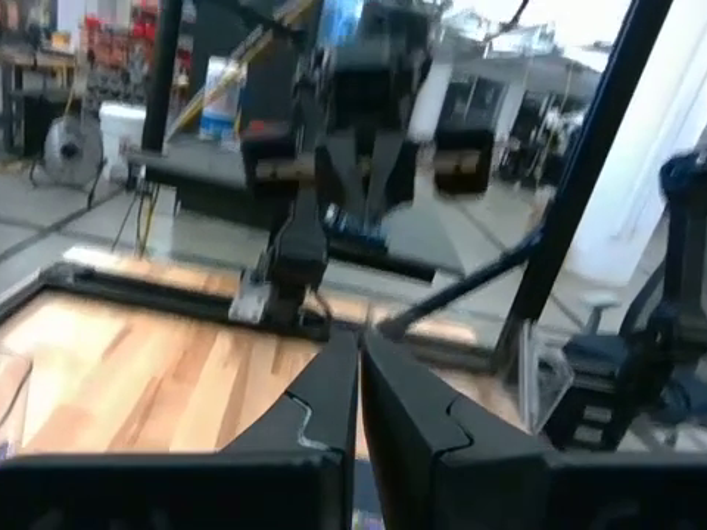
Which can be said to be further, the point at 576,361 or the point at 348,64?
the point at 576,361

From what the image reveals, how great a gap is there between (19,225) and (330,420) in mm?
3409

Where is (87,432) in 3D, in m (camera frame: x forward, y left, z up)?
(0.468, 0.275, -0.173)

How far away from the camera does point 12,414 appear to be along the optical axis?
46.2cm

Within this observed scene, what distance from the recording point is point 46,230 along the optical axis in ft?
9.199

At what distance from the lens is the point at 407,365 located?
87mm

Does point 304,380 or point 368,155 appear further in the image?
point 368,155

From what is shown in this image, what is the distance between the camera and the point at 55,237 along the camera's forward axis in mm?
2742

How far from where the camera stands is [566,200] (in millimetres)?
669

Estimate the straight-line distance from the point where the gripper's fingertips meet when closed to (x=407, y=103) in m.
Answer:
0.274

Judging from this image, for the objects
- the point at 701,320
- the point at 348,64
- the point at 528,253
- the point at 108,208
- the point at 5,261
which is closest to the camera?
the point at 348,64

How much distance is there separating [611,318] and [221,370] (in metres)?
2.503

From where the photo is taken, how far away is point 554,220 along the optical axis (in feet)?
2.237

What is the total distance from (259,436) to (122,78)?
433.0 cm

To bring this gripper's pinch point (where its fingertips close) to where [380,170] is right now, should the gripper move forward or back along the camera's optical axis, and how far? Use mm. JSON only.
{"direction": "forward", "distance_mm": 221}

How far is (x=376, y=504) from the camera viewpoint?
47.8cm

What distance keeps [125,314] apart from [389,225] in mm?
693

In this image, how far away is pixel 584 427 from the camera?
2.643 ft

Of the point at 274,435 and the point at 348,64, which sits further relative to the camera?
the point at 348,64

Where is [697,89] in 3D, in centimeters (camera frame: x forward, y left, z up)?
(335.7, -227.9, 117.2)

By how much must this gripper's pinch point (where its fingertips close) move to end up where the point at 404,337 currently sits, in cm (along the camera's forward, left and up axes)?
(69.0, -8.1, -10.1)

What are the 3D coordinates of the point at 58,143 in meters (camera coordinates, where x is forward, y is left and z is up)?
(3.398, 2.218, 0.914)

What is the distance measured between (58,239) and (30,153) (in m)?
1.487

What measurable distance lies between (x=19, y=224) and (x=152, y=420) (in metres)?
2.976

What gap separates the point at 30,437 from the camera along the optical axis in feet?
1.451

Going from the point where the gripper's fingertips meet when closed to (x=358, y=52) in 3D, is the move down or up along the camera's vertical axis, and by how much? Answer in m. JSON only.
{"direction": "up", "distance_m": 0.167}

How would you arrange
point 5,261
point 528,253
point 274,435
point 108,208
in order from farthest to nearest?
point 108,208, point 5,261, point 528,253, point 274,435
